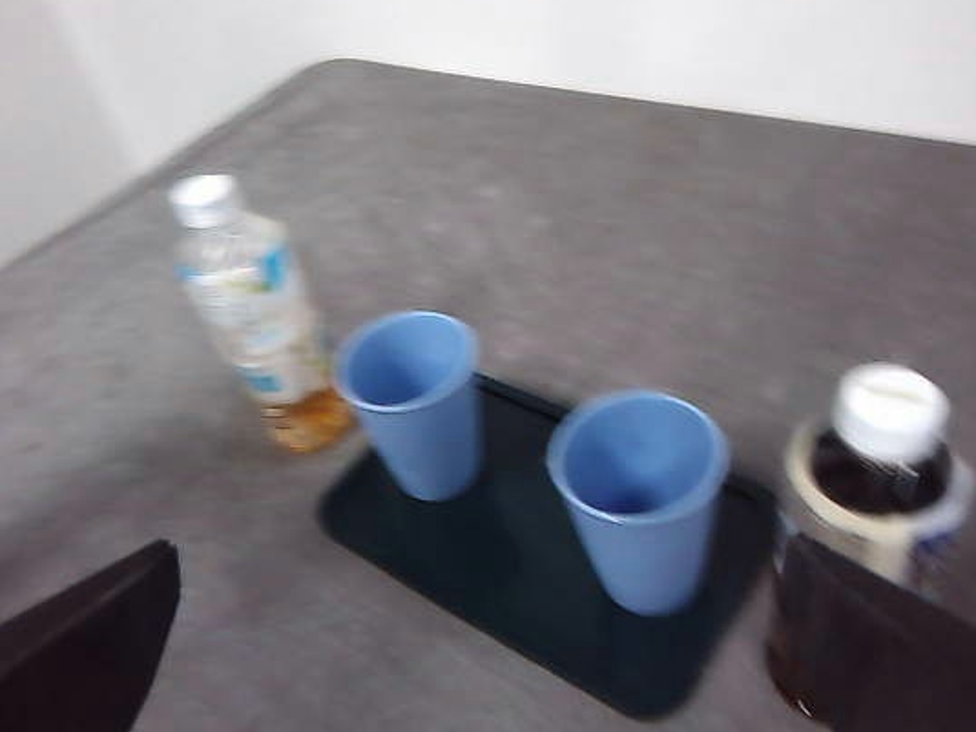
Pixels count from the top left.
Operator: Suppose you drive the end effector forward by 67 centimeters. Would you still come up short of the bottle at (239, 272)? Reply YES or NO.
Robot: NO
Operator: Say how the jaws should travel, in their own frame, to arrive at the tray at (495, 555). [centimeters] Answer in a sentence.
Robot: It's 0.9 centimeters to the right, 21.4 centimeters down and 31.6 centimeters forward.
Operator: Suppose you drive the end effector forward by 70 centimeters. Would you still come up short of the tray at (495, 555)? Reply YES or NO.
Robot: NO
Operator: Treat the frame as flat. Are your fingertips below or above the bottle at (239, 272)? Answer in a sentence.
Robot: In the frame, the fingertips are below the bottle at (239, 272).
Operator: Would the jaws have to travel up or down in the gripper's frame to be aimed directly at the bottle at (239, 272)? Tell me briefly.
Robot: Go down.
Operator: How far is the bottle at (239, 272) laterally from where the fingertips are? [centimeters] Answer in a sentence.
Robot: The left/right displacement of the bottle at (239, 272) relative to the tool tip is 13.9 centimeters to the left.
